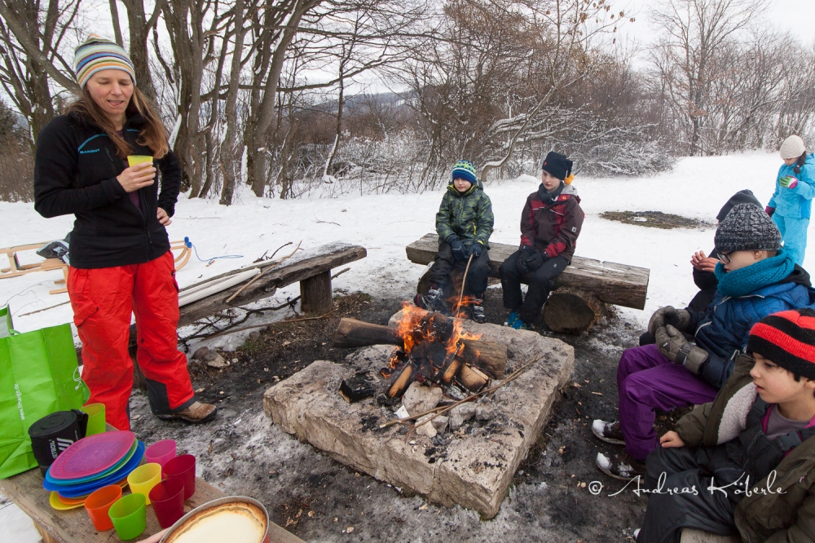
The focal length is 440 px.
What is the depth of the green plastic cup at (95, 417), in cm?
193.0
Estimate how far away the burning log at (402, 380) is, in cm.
282.2
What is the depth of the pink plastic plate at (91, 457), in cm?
168.1
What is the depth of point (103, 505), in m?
1.53
